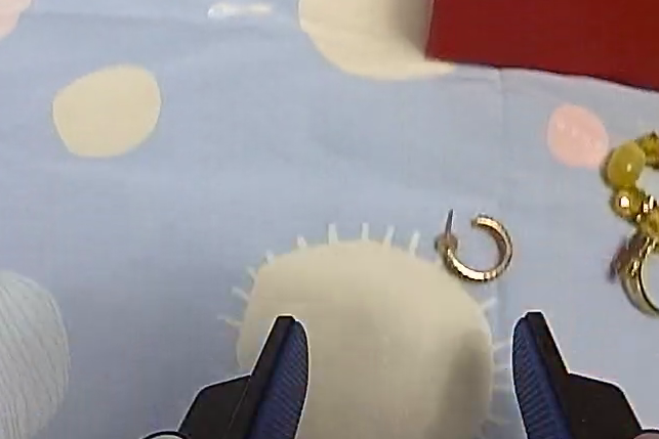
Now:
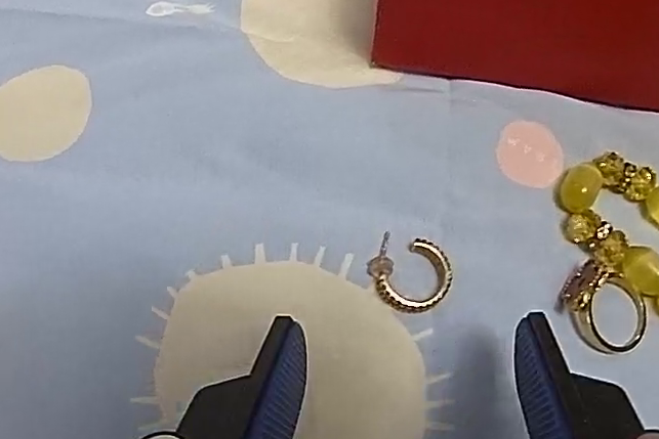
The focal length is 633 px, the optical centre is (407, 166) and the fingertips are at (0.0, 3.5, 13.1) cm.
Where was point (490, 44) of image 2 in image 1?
[535, 35]
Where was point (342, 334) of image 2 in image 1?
[410, 308]
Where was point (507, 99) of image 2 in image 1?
[554, 86]
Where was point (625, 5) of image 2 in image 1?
out of view
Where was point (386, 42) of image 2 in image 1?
[441, 36]
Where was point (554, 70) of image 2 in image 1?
[595, 57]
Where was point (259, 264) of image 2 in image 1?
[333, 244]
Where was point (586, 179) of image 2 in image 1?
[630, 158]
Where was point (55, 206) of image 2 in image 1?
[130, 198]
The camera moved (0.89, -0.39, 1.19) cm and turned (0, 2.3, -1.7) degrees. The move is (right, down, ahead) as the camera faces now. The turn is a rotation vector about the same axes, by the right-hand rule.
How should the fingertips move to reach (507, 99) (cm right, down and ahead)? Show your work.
Same point in image 1: (554, 86)
Lens distortion: small
Corrected for the turn = (554, 86) rotated by (0, -2.3, 1.7) degrees = (530, 91)
Shift in x = 530 − 507 = 23 px
Pixels from centre = 530 − 407 = 123 px
Depth = (focal length × move right − pixels from centre × move ahead) ÷ shift = (633 × 0.89 − 123 × 1.19) ÷ 23 = (563.37 − 146.37) ÷ 23 = 417 ÷ 23 = 18.1 cm
Right of the camera = (x − centre x) × depth ÷ focal length = (507 − 407) × 18.1 ÷ 633 = 2.9 cm
Down from the camera = (y − centre y) × depth ÷ focal length = (99 − 166) × 18.1 ÷ 633 = -1.9 cm
From the fingertips = (right, down, depth) − fingertips = (2.9, -1.9, 18.1) − (0.0, 3.5, 13.1) = (2.9, -5.4, 5.0) cm
If I closed now, would that point be between the fingertips? no
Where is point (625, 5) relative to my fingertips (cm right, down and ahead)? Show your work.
Same point in image 1: out of view, so can't triangulate
Estimated depth ≈ 14.6 cm
Right of the camera ≈ 5.4 cm
Down from the camera ≈ -4.0 cm
From the fingertips = (right, down, depth) − fingertips = (5.4, -4.0, 14.6) − (0.0, 3.5, 13.1) = (5.4, -7.5, 1.5) cm
If I closed now, would that point be between the fingertips? no
